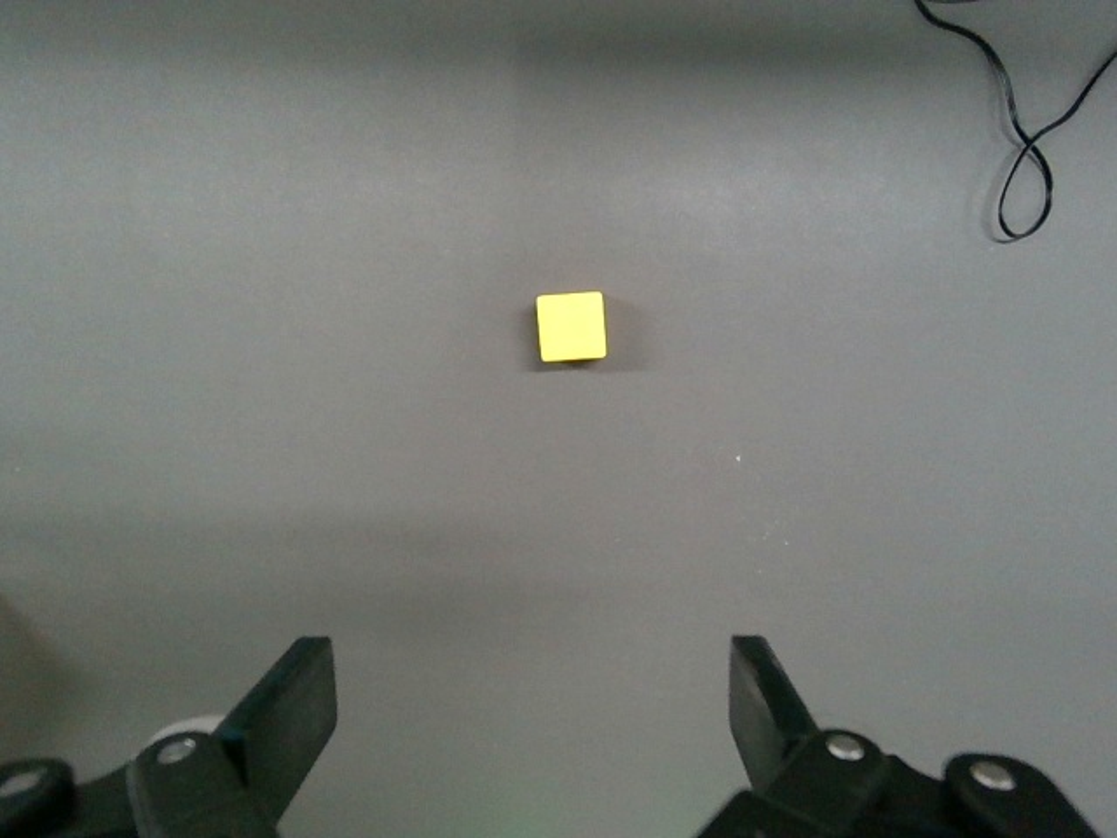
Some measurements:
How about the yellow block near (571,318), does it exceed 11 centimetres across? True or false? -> false
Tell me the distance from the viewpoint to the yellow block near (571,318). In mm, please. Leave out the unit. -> 511
